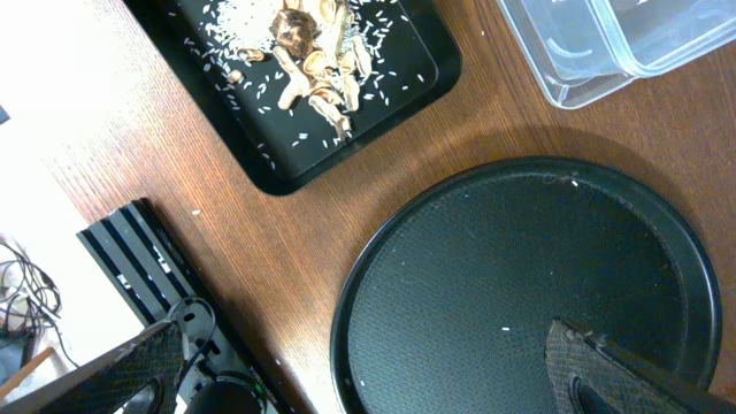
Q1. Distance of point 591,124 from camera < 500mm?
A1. Yep

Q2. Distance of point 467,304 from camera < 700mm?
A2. Yep

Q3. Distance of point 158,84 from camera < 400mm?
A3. Yep

